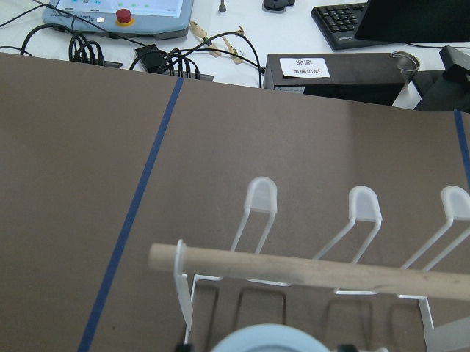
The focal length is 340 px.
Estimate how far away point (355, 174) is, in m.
0.421
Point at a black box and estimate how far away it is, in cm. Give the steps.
Location: (361, 77)
Edges: (266, 63), (404, 81)
Size in the image = √((404 - 266)² + (81 - 63)²) = 139 px
True size ≈ 23.3 cm
Depth = focal length · true size / size in the image = 340 · 23.3 / 139 = 57.0 cm
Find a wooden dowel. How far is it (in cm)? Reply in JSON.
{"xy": [201, 260], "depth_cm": 17.4}
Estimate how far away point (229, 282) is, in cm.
33.7
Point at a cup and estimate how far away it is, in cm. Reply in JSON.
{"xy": [407, 62], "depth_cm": 62.7}
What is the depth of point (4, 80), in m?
0.475
